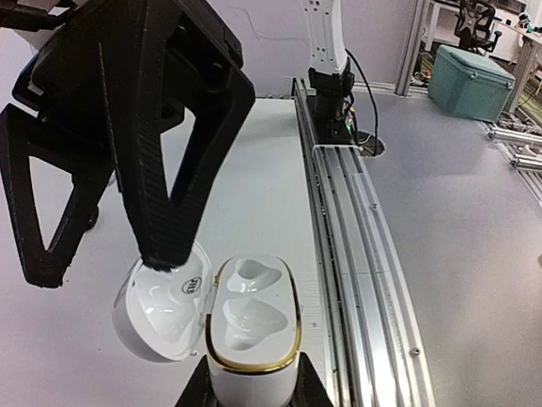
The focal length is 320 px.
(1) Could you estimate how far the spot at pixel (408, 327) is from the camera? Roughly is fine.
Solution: Depth: 14 inches.
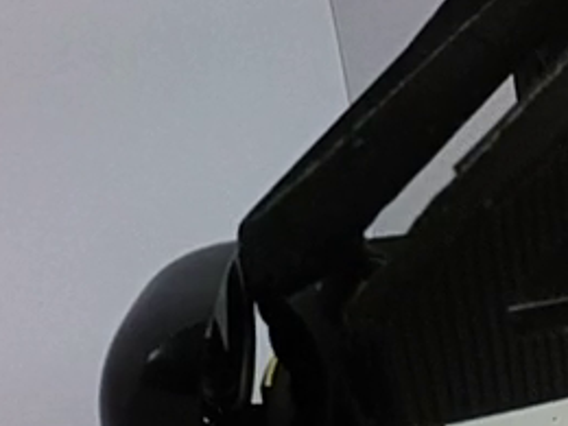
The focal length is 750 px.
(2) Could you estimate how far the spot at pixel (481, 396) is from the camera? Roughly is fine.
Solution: Depth: 3 inches.
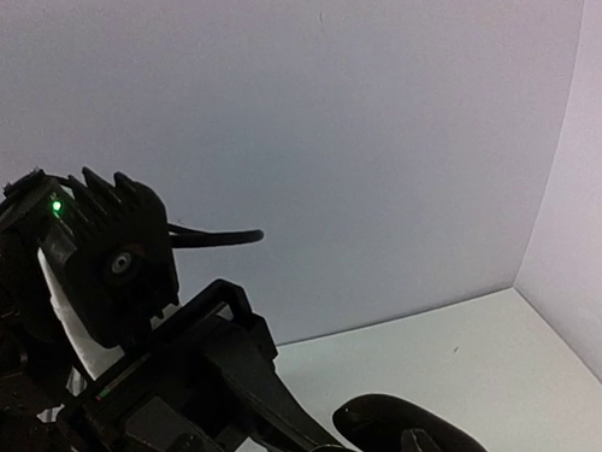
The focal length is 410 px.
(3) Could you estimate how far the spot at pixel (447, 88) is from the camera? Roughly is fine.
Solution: Depth: 18 inches.
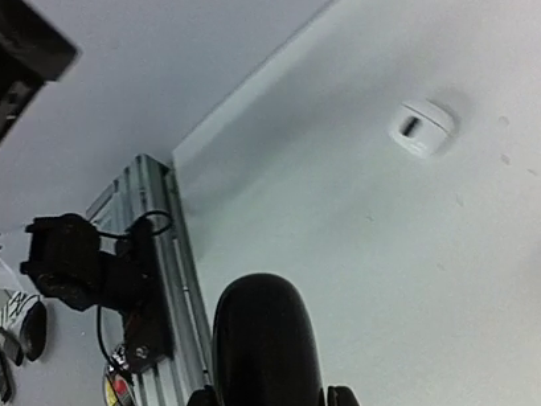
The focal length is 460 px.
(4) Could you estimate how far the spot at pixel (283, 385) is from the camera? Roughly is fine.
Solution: Depth: 3 inches.
